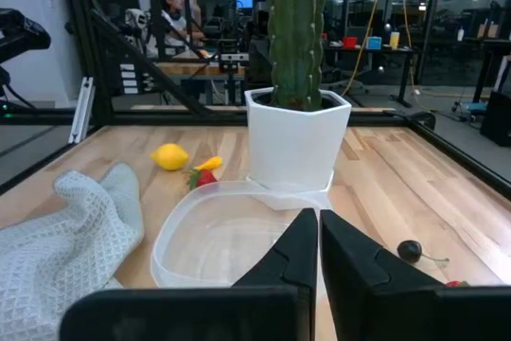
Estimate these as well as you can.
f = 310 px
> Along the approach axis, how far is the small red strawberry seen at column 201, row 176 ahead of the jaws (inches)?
~12.5 in
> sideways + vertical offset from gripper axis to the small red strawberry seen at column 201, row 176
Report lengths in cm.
left by 14.7 cm and down by 10.9 cm
